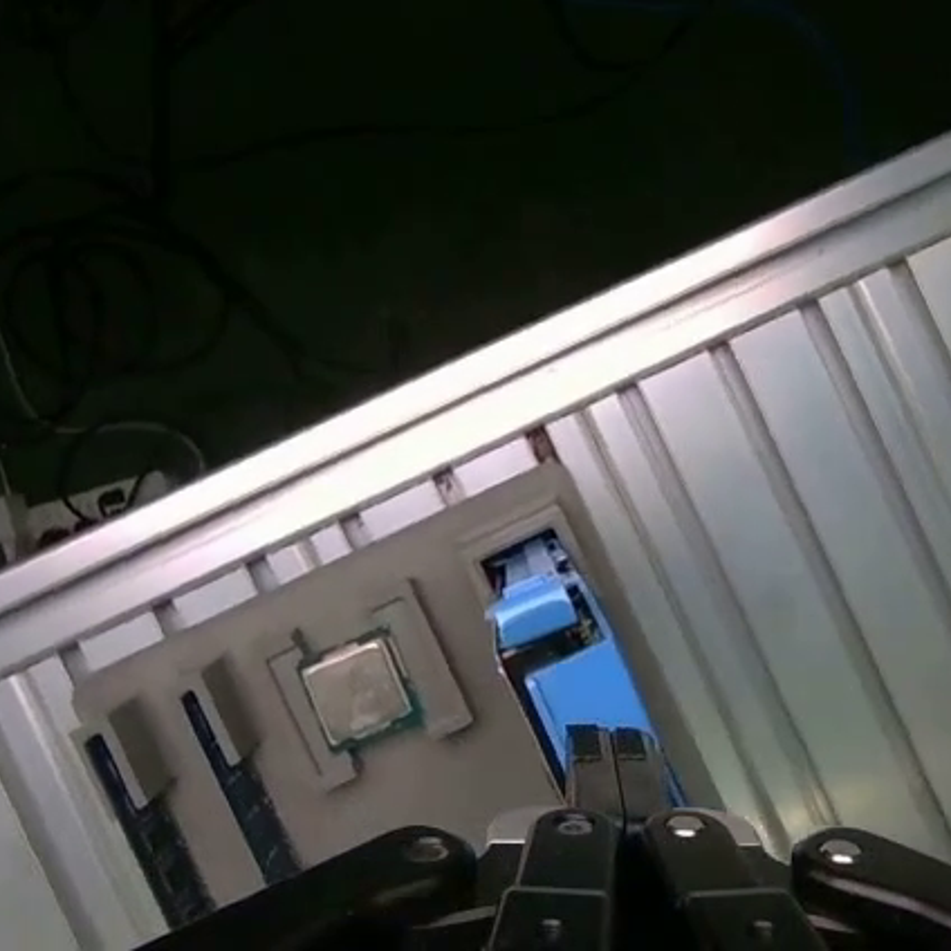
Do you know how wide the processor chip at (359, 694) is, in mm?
35
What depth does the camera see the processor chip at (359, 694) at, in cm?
32.4
